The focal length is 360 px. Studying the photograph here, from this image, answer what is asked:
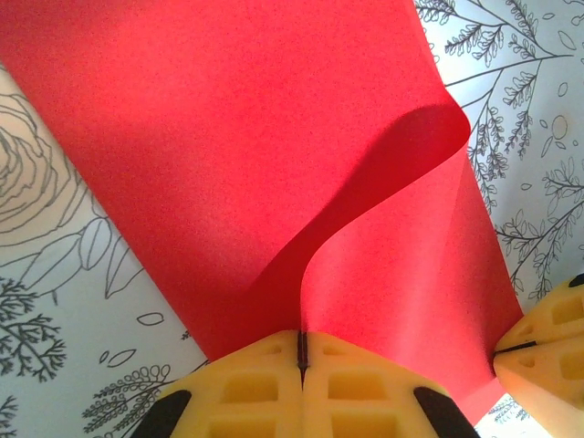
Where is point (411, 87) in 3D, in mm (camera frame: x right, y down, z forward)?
(33, -38, 101)

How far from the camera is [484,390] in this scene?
0.417 feet

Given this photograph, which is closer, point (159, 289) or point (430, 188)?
point (159, 289)

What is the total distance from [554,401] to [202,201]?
11.1 cm

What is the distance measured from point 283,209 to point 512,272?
94 millimetres

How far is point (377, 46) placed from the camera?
95 millimetres

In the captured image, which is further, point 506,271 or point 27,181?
point 506,271

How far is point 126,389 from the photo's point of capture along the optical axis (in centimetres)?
8.0

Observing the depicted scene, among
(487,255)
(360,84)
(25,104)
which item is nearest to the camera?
(25,104)

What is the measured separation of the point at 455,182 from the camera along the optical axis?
0.111m

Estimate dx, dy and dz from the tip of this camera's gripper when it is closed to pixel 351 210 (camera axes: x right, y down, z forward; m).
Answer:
(0.014, -0.037, 0.003)

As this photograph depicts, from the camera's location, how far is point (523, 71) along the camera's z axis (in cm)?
12.2

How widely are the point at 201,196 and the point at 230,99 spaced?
0.92 inches

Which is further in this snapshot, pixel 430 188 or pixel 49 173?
pixel 430 188

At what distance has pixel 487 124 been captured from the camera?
117mm

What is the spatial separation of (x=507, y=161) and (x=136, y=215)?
11.9 centimetres

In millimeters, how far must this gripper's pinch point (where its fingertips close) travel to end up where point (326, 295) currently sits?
16

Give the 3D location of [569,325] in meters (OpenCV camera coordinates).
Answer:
(0.087, 0.033, 0.111)

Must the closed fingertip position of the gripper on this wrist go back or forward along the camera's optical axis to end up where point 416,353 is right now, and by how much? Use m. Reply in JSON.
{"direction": "forward", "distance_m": 0.019}

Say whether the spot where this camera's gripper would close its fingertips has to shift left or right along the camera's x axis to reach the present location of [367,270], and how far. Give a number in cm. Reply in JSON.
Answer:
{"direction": "right", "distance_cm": 1.8}

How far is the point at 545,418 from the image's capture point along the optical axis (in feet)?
0.359

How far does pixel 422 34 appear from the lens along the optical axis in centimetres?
10.2

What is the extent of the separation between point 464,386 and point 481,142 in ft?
0.275

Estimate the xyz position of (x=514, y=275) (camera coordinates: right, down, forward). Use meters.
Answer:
(0.080, 0.020, 0.129)

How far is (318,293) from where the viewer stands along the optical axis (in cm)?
9.4

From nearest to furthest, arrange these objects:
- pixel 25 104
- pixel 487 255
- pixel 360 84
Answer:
1. pixel 25 104
2. pixel 360 84
3. pixel 487 255

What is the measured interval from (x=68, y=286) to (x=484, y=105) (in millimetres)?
128
